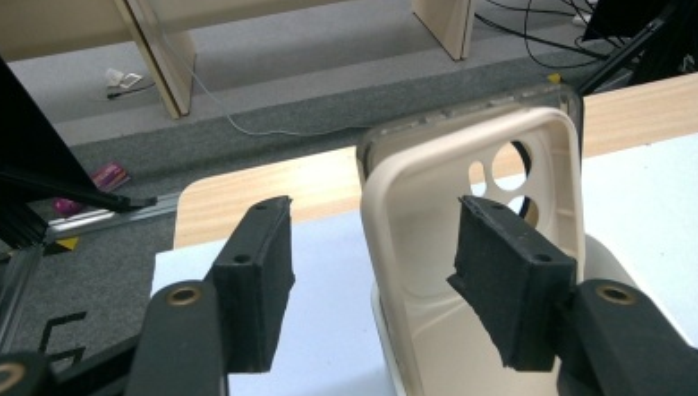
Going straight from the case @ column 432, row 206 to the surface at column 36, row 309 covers 1301 mm.
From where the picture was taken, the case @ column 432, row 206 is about 106 mm away.
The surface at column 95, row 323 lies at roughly 982 mm from the camera.
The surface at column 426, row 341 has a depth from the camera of 136 mm.
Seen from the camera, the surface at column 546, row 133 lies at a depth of 133 mm.
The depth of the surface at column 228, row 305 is 72 mm.
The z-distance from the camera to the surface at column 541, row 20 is 1848 mm.
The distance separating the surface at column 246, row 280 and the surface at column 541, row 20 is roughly 2185 mm.
